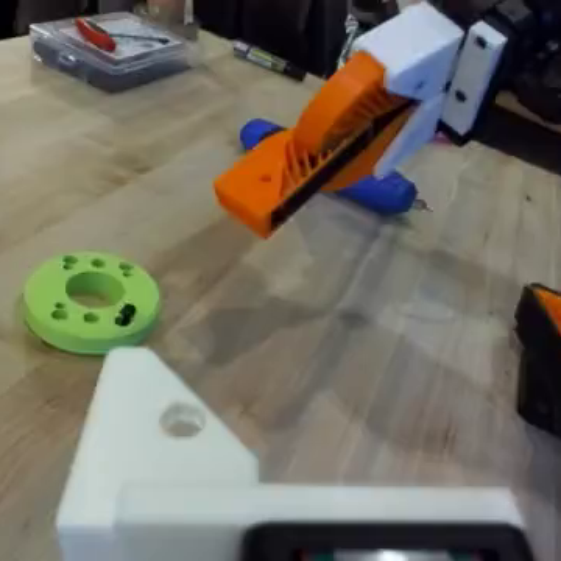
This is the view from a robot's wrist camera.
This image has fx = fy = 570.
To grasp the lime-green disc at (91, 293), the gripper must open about 0.084 m.
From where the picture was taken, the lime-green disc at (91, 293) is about 0.401 m away.
